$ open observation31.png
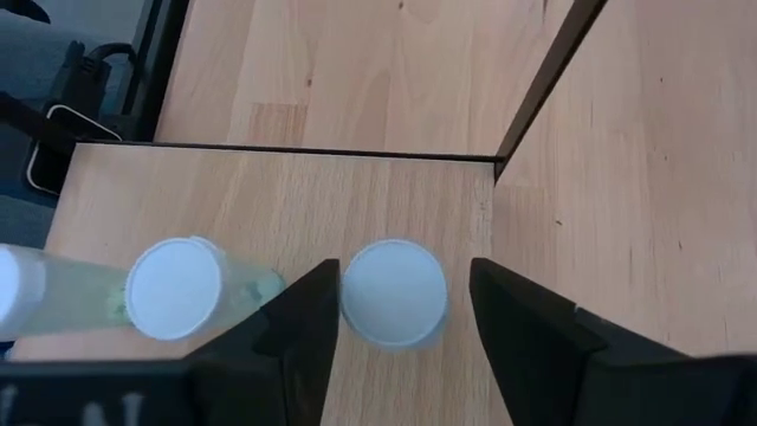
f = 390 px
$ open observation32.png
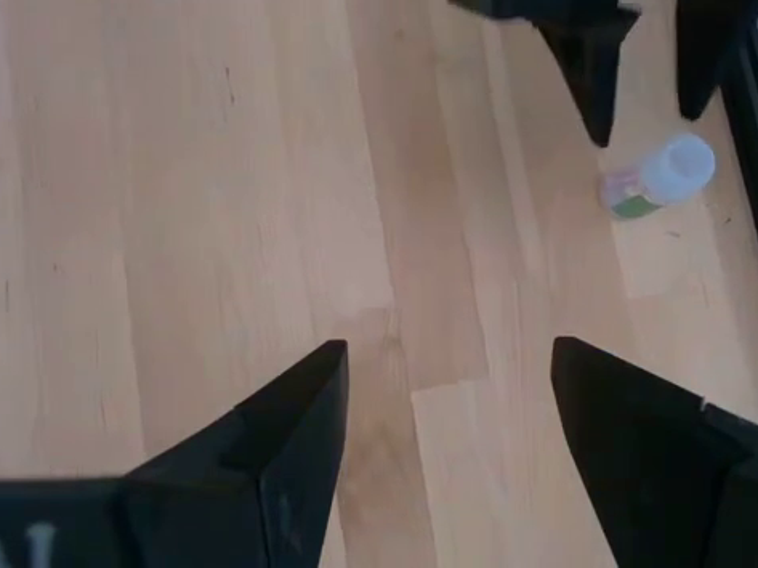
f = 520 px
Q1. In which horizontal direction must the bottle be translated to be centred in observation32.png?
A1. Left.

